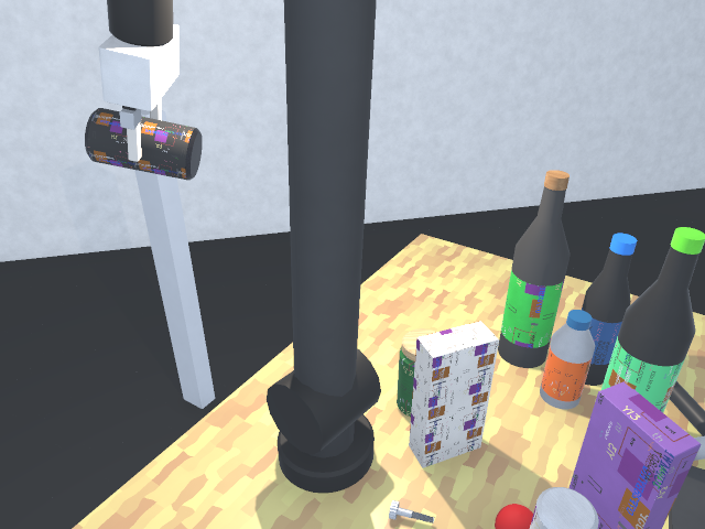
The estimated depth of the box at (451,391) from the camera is 0.622 m.
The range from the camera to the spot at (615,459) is 0.538 m.
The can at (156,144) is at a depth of 0.667 m.
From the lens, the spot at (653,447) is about 0.488 m away.
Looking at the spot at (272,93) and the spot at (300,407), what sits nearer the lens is the spot at (300,407).
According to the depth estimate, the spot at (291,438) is 0.633 m from the camera.
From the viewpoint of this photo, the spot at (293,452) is 0.655 m away.
